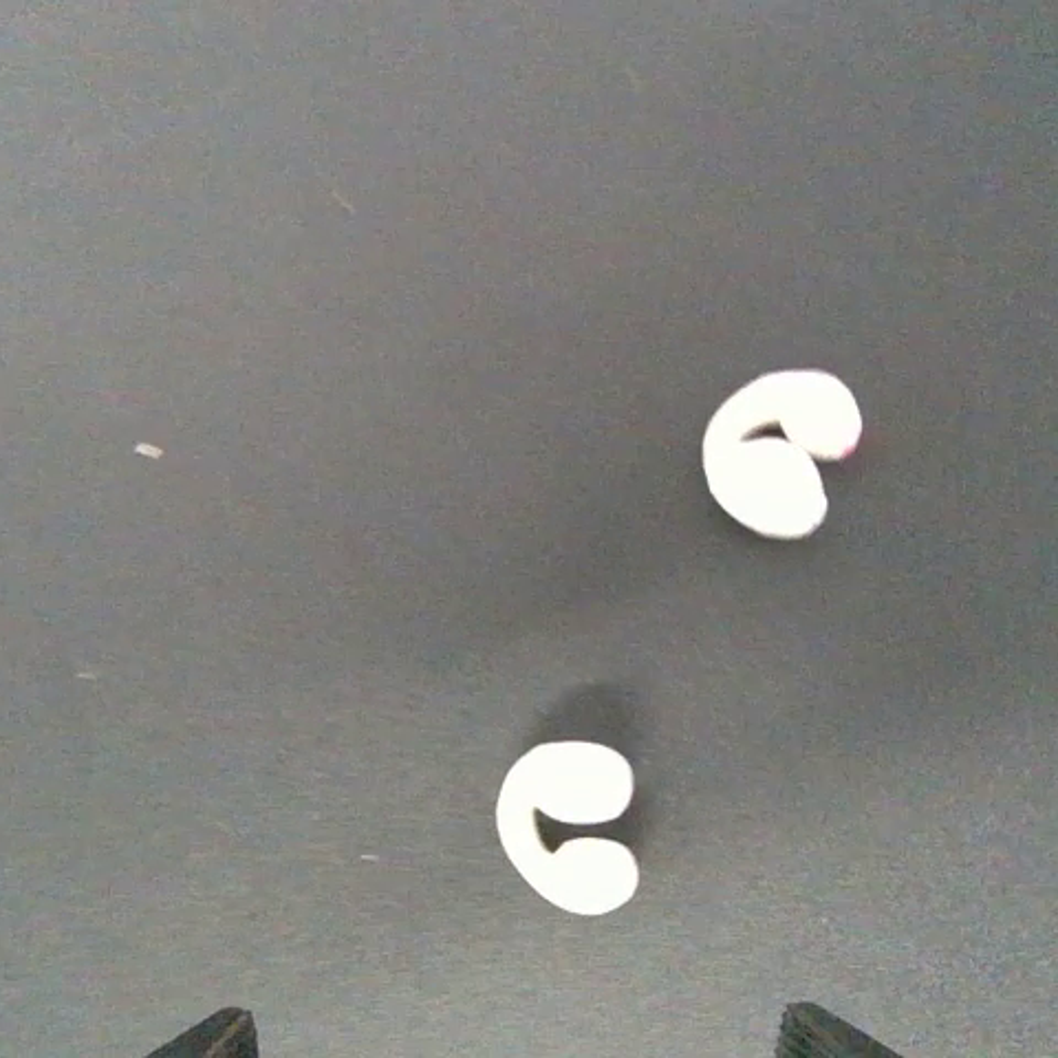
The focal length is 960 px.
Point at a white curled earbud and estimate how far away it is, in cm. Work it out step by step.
Position in the image: (569, 776)
Endpoints: (562, 744), (570, 911)
Apparent span = sqrt((570 - 562)^2 + (911 - 744)^2) = 167 px
Real span: about 2.8 cm
Distance = focal length * real span / apparent span = 960 * 2.8 / 167 = 16.1 cm
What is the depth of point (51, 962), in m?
0.181
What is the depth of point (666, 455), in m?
0.178
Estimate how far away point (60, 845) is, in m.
0.186
